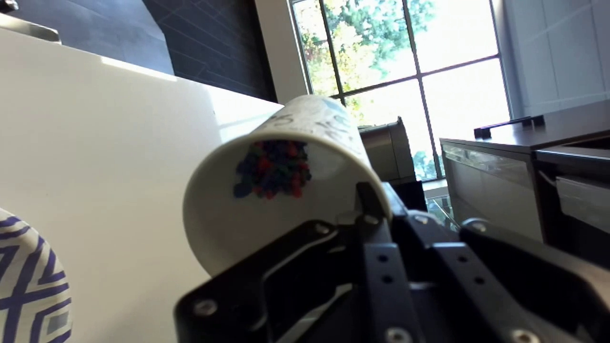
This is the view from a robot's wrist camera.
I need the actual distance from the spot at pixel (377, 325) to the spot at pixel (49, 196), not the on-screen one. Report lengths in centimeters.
30.5
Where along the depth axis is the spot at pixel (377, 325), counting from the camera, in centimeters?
7.1
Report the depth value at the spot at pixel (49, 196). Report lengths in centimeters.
28.0
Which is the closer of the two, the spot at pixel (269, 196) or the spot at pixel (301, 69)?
spot at pixel (269, 196)
